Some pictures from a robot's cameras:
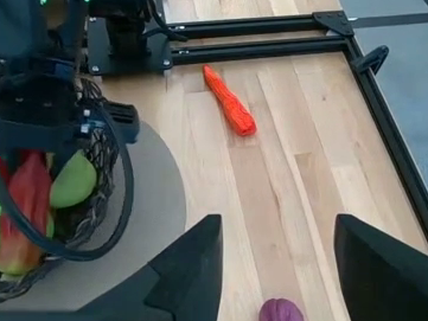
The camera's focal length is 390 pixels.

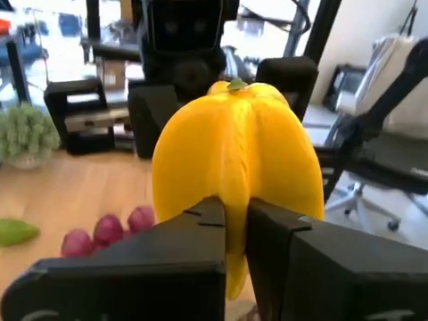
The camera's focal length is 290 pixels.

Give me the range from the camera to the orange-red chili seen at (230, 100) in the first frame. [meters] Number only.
0.573
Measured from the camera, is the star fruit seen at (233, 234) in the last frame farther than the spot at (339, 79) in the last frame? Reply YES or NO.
NO
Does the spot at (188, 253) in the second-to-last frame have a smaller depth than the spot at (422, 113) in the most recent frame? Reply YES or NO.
YES
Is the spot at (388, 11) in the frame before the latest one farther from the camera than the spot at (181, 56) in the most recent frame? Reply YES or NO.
YES
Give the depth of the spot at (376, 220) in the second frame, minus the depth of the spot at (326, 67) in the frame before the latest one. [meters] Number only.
1.472
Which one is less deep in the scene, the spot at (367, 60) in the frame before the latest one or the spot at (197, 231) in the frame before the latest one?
spot at (197, 231) in the frame before the latest one
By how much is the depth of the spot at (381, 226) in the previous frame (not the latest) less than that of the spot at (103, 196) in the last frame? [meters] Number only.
0.138
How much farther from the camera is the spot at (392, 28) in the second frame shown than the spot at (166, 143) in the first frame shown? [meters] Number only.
2.715
